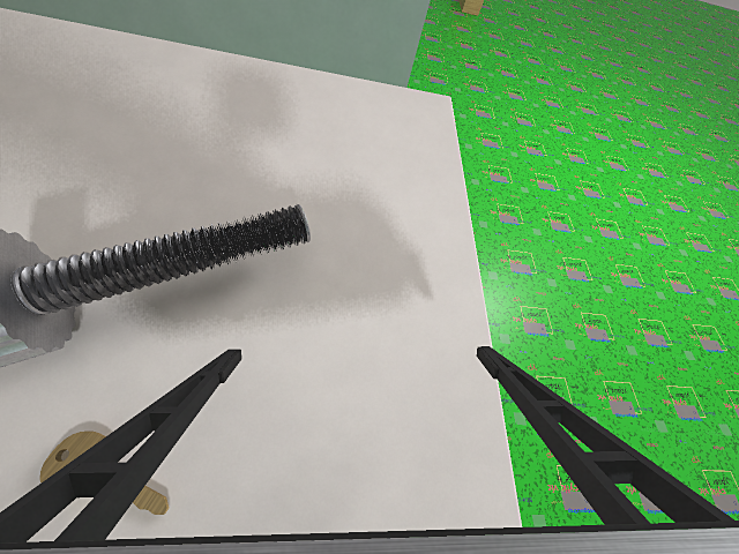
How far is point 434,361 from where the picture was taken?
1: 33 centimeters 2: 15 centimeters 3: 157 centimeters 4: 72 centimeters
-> 2
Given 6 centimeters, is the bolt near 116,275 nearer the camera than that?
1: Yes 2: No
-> 2
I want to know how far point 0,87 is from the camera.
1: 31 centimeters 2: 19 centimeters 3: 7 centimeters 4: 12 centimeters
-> 2
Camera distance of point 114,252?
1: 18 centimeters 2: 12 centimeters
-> 2
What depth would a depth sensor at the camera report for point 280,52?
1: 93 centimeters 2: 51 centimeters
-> 2
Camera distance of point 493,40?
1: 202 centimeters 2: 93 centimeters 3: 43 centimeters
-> 1
